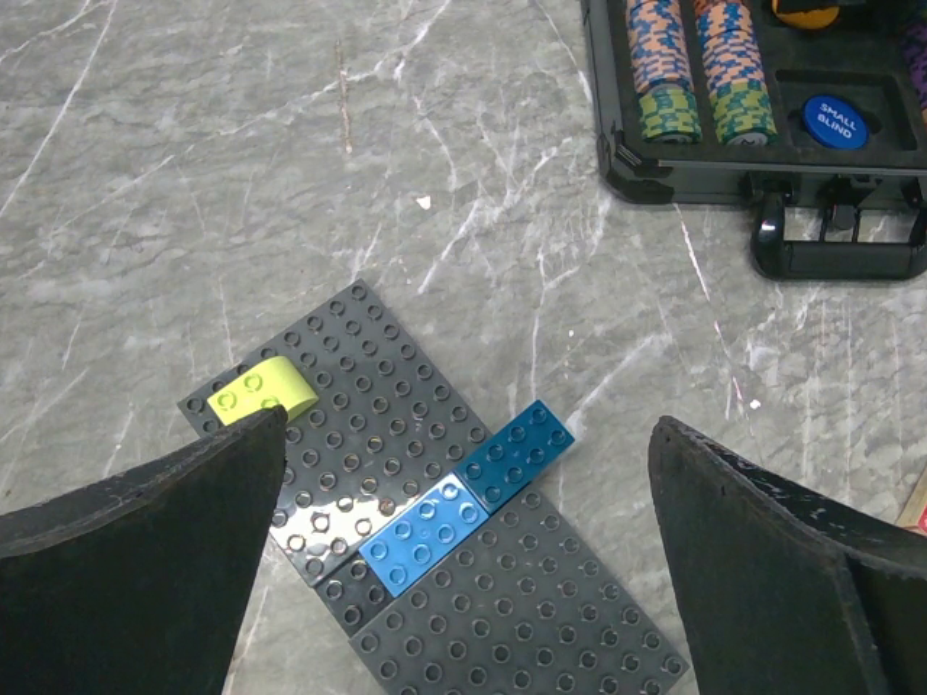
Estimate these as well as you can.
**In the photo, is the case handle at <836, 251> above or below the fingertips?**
The case handle at <836, 251> appears above the fingertips in the photo.

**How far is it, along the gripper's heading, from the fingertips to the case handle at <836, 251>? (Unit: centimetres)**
That'd be 24.2 centimetres.

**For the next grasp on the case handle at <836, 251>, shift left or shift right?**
Right.

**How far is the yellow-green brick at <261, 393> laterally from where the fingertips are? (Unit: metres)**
It comes to 0.118 metres to the left.

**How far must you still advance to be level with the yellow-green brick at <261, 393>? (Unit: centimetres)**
About 11.3 centimetres along the axis.

